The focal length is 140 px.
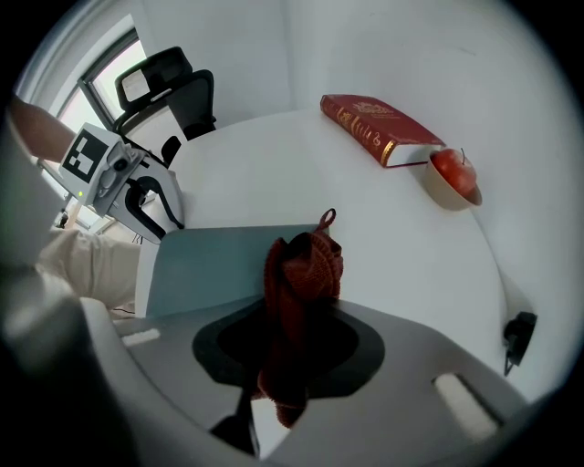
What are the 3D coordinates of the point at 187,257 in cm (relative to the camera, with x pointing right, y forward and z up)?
(-12.3, 13.7, -3.2)

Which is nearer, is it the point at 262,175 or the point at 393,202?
the point at 393,202

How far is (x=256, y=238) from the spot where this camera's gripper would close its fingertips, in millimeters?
67

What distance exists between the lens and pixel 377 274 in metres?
0.13

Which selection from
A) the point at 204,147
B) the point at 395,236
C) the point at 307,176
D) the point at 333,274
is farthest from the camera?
the point at 204,147

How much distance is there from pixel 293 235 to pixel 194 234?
12.1cm

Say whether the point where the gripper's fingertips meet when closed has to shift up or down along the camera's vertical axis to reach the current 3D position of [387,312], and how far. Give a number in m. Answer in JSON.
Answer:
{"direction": "down", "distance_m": 0.030}

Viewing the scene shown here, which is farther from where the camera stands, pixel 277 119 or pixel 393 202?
pixel 277 119

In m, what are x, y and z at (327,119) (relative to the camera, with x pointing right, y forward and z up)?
(0.091, 0.296, 0.291)

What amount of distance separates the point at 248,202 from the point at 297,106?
1304 mm

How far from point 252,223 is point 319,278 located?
118 millimetres

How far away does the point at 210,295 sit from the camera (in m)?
0.12

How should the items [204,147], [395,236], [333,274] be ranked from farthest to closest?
[204,147]
[395,236]
[333,274]

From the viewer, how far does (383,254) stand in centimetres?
13.8

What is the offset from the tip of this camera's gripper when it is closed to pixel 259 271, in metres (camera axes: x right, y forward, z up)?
(-0.025, 0.024, 0.013)

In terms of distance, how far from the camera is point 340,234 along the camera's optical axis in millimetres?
154

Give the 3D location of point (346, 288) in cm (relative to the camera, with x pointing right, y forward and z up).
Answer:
(5.4, 12.7, -5.8)

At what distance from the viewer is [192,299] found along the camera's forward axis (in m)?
0.12

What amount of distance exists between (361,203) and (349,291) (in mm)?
113

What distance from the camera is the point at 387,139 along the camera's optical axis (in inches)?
6.56

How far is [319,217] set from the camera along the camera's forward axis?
0.545 feet

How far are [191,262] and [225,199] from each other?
0.10 metres

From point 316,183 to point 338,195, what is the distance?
36 mm

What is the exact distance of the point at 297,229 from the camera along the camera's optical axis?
147 millimetres

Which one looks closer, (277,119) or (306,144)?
(306,144)

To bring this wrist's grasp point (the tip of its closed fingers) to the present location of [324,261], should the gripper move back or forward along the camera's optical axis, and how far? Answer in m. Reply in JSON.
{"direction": "back", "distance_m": 0.023}

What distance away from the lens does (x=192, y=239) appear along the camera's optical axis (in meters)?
0.15
